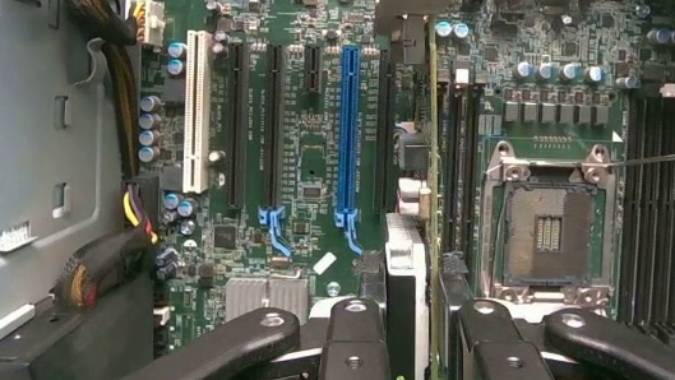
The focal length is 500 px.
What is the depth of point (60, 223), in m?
0.218
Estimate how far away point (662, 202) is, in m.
0.284
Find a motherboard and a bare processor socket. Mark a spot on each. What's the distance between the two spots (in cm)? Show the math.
Motherboard: at (292, 188), depth ~ 27.9 cm
Bare processor socket: at (544, 232), depth ~ 28.5 cm
Offset in the image plane ~ 14.4 cm
Depth offset = 28.5 - 27.9 = 0.6 cm
Distance = sqrt(offset in the image plane**2 + depth offset**2) = sqrt(14.4**2 + 0.6**2) = 14.4 cm
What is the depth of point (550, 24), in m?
0.285
